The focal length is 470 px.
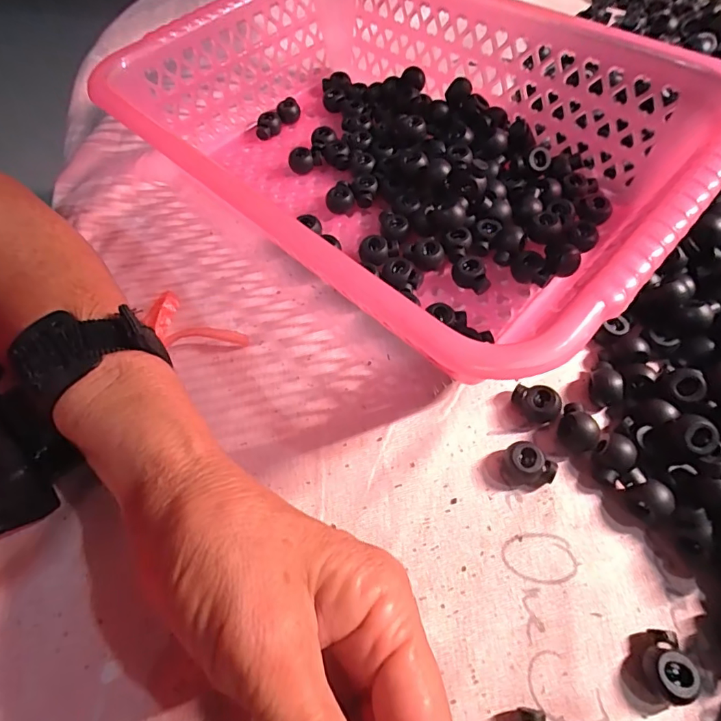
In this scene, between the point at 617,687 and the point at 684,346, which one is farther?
the point at 684,346

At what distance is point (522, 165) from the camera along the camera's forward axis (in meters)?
0.274

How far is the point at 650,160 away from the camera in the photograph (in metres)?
0.259

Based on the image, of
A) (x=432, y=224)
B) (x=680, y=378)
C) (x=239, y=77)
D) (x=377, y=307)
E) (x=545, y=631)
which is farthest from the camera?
(x=239, y=77)

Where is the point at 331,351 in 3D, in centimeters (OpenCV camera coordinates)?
(-1.6, -0.6, 25.6)

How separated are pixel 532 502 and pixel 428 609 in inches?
2.58

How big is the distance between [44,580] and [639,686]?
0.240 m

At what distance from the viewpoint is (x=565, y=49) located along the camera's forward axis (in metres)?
0.255

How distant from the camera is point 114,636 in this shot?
0.643ft

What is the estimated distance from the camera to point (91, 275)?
0.213 m

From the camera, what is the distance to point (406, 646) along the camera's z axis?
14.9 centimetres

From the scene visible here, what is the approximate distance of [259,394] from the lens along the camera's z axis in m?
0.245

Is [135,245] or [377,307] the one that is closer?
[377,307]

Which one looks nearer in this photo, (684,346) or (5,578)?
(5,578)

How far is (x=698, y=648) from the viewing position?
0.192 metres

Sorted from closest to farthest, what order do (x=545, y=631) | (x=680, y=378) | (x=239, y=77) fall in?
(x=545, y=631) → (x=680, y=378) → (x=239, y=77)

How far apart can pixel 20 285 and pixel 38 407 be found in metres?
0.059

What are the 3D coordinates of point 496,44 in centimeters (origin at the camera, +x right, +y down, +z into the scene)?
(8.5, -19.8, 28.0)

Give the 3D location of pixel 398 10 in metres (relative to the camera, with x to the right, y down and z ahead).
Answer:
(0.027, -0.245, 0.309)

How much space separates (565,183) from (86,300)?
26.9cm

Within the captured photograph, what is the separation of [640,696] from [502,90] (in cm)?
31.9

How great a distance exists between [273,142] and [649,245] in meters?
0.259

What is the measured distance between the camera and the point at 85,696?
187mm
